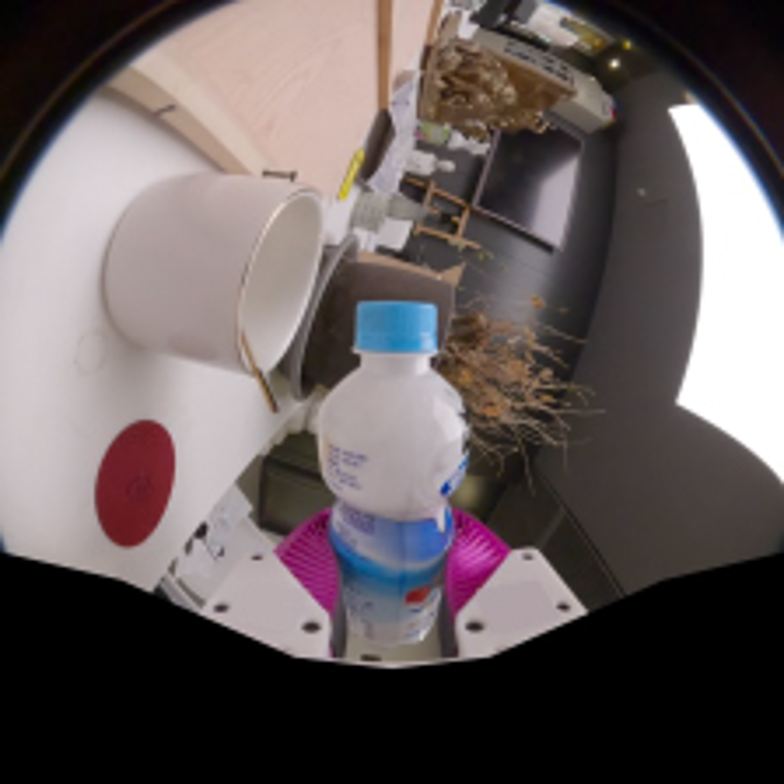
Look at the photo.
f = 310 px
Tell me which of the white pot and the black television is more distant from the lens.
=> The black television is farther.
